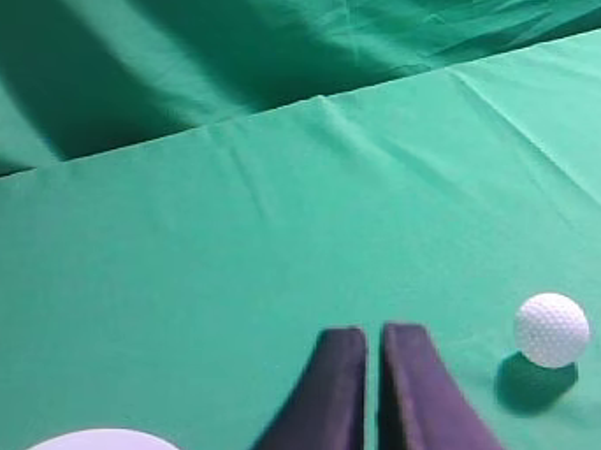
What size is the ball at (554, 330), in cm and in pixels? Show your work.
Physical size ≈ 3.9 cm
Endpoints: (515, 330), (589, 330)
Apparent size = 589 - 515 = 74 px
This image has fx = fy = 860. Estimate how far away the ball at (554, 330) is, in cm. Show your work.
Depth = focal length × physical size / apparent size = 860 × 3.9 / 74 = 45.3 cm
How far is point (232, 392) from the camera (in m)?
0.492
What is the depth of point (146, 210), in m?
0.676
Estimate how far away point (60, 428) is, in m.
0.484
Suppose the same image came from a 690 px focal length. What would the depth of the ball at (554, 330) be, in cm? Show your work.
Depth = focal length × physical size / apparent size = 690 × 3.9 / 74 = 36.4 cm
